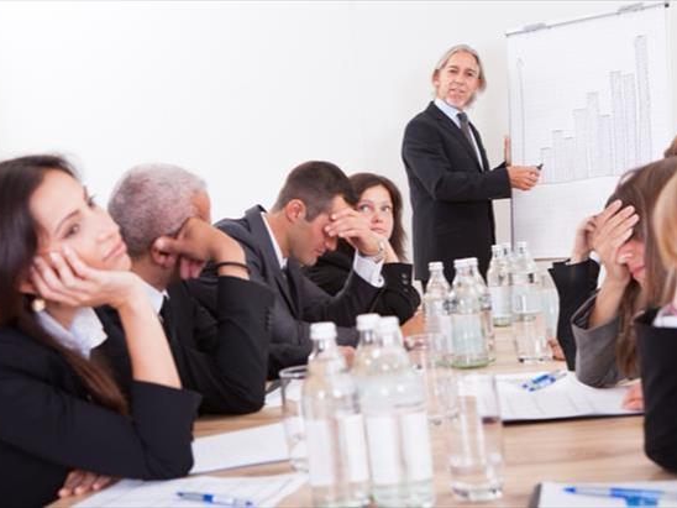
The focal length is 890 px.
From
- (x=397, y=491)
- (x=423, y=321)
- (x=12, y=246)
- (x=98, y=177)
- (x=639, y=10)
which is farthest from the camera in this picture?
(x=98, y=177)

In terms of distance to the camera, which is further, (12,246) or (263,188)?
(263,188)

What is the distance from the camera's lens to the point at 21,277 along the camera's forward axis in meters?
1.39

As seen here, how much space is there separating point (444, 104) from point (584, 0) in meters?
0.98

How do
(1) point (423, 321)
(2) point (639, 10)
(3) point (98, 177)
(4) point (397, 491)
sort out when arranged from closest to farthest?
(4) point (397, 491) → (1) point (423, 321) → (2) point (639, 10) → (3) point (98, 177)

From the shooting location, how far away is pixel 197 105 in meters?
5.00

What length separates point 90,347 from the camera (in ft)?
5.17

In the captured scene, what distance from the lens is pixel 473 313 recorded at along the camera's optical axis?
2002mm

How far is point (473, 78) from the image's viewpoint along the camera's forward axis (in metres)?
4.26

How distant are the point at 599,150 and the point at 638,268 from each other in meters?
2.76

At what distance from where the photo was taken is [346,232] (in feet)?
9.35

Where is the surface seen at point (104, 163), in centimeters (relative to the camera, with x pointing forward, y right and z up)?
(508, -133, 51)

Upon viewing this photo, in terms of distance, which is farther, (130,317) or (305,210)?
(305,210)

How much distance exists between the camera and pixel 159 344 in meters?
1.44

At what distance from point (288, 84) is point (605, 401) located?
364cm

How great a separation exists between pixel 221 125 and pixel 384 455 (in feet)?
13.6

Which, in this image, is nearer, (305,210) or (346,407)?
(346,407)

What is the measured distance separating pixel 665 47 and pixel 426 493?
12.1ft

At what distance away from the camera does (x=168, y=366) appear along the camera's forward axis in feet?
4.67

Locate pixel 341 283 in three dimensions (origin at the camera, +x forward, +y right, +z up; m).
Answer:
(3.41, 0.01, -0.11)

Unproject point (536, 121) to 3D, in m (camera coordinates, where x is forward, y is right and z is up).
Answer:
(4.46, 0.99, 0.66)

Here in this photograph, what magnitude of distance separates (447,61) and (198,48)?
149cm

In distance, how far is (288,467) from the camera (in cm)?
131
